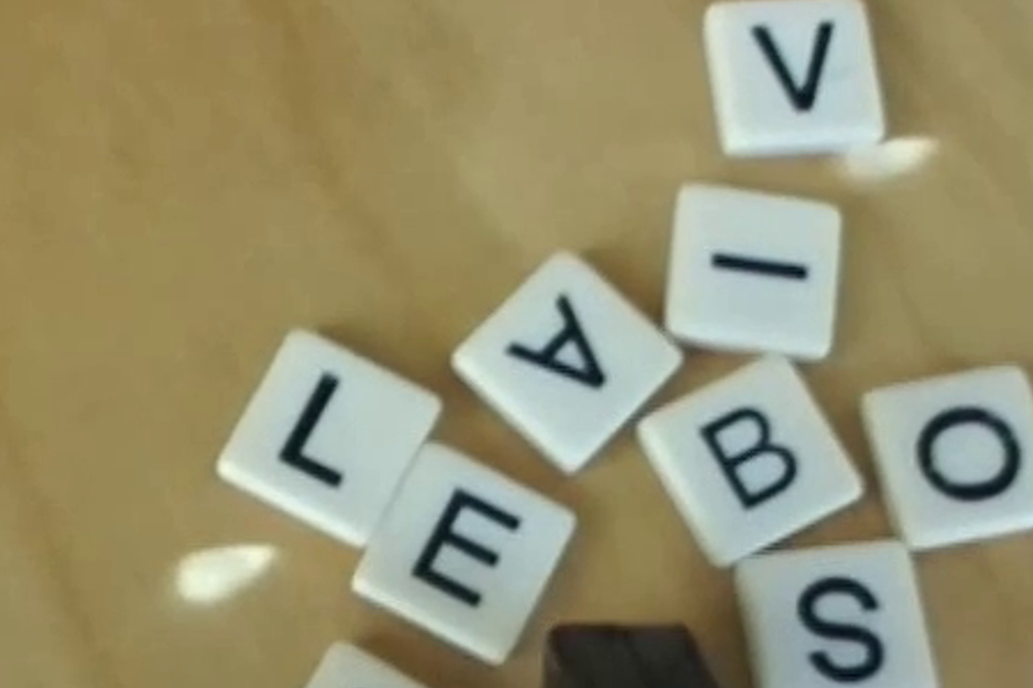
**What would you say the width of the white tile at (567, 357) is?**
1.9 centimetres

